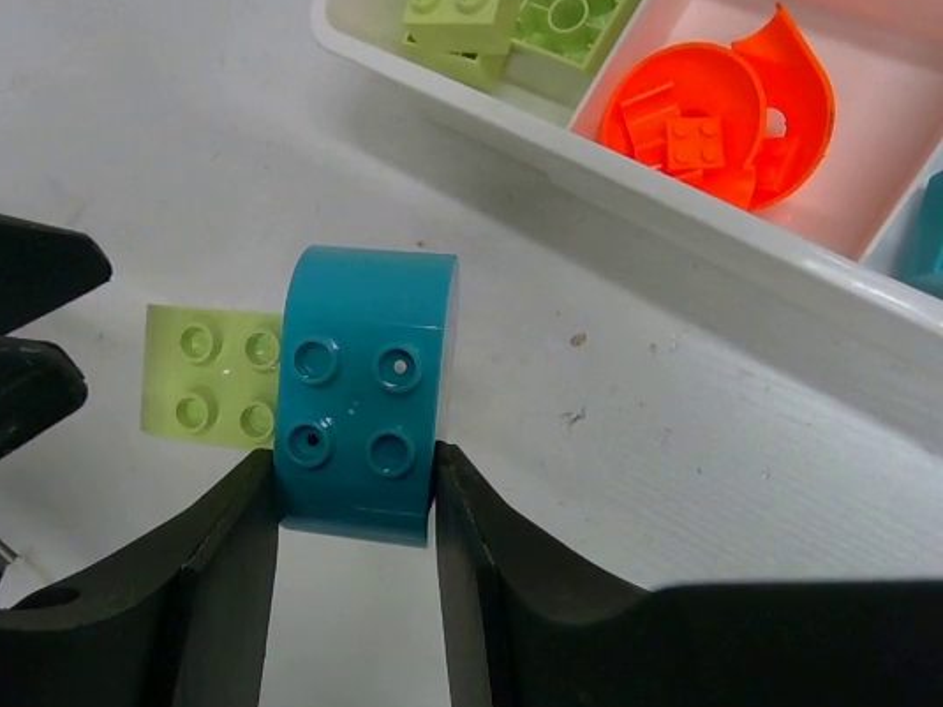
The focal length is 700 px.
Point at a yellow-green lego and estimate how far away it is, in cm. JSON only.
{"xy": [212, 367], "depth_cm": 15.7}
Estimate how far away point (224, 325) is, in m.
0.156
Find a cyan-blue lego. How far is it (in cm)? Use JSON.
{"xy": [369, 314], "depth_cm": 13.1}
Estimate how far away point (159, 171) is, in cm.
32.3
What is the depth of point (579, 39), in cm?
22.3
